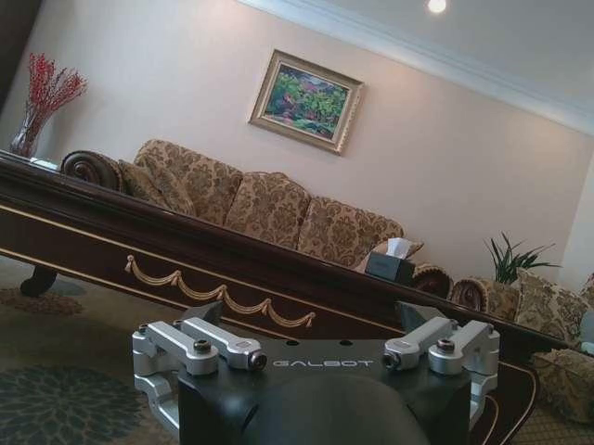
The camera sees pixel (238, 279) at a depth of eighty-five centimetres.
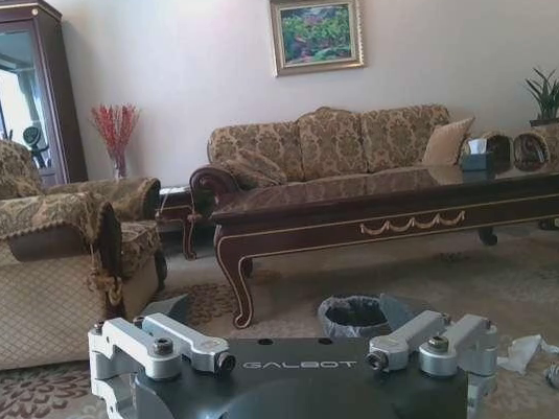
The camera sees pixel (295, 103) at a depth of three hundred seventy-five centimetres.
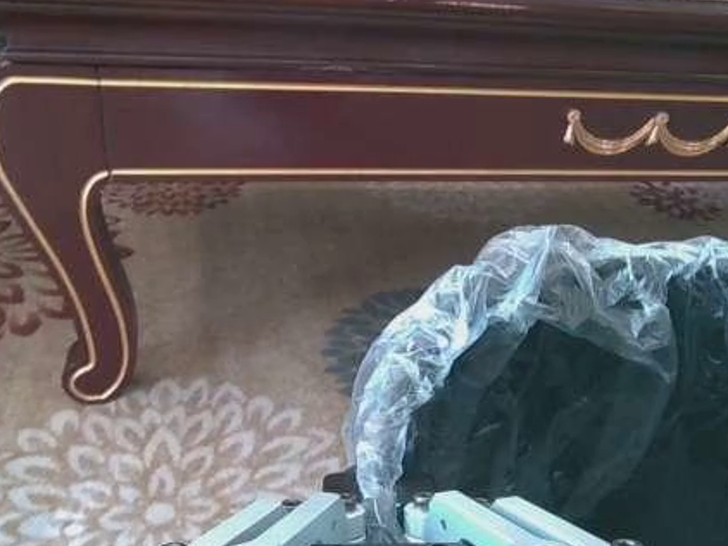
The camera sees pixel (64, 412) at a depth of eighty-four centimetres.
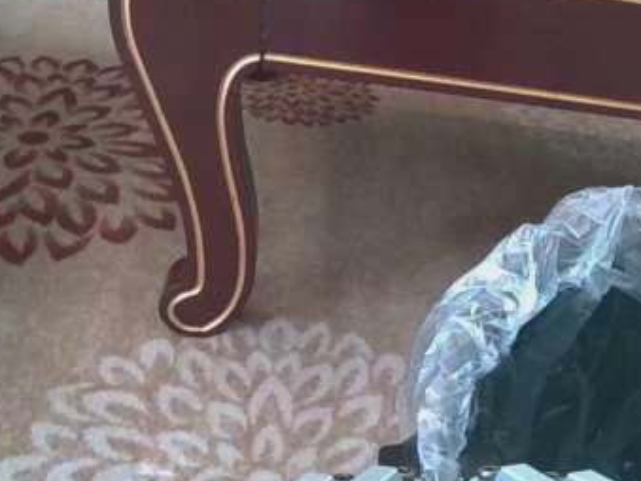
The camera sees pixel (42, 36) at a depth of one hundred forty-two centimetres.
